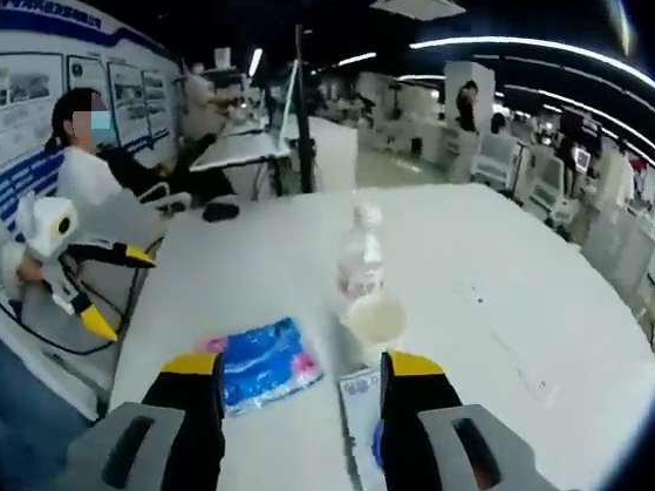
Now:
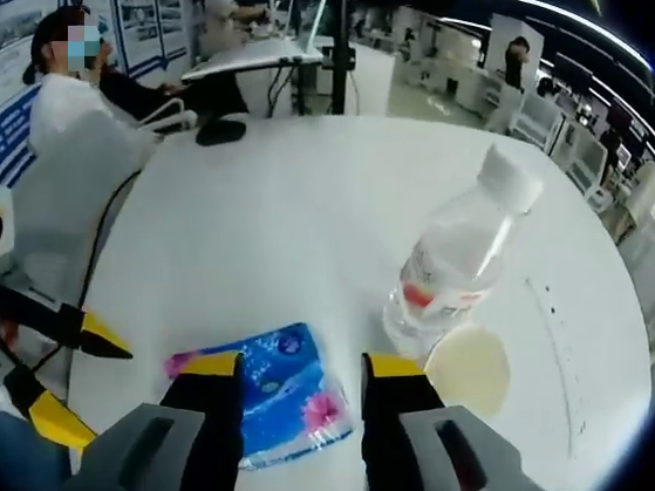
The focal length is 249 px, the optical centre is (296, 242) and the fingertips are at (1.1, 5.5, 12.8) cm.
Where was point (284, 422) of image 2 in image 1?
[279, 370]
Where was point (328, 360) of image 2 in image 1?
[305, 336]
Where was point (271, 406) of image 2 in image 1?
[267, 358]
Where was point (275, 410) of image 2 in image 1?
[271, 362]
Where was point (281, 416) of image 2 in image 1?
[275, 367]
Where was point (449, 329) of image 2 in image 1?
[358, 298]
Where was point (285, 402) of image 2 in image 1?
[278, 358]
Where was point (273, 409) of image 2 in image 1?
[269, 361]
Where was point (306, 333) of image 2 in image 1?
[291, 323]
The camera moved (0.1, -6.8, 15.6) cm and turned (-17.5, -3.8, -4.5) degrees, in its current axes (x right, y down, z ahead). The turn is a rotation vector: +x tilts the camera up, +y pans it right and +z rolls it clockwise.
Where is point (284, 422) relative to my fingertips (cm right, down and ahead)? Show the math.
Match in image 1: (279, 370)
Lens distortion: too large to triangulate
Depth by eye ≈ 14.7 cm
Right of the camera ≈ -0.9 cm
Down from the camera ≈ 13.2 cm
Offset = (right, down, depth) - fingertips = (-0.9, 13.2, 14.7) - (1.1, 5.5, 12.8) = (-2.0, 7.7, 1.9) cm
Between the fingers? no
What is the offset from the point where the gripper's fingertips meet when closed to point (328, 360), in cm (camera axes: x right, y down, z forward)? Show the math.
Match in image 1: (305, 336)
Lens distortion: small
With the camera's turn undone = (305, 336) rotated by (17.5, 3.8, 4.5) degrees = (317, 257)
Shift in y = 257 - 360 = -103 px
Pixels from centre = 257 - 242 = 15 px
Depth = (focal length × move down - pixels from centre × move ahead) / shift = (249 × (-6.8) - 15 × 15.6) / (-103) = (-1693.2 - 234) / (-103) = -1927.2 / (-103) = 18.7 cm
Right of the camera ≈ 2.7 cm
Down from the camera ≈ 9.7 cm
Offset = (right, down, depth) - fingertips = (2.7, 9.7, 18.7) - (1.1, 5.5, 12.8) = (1.6, 4.2, 5.9) cm
Between the fingers? no
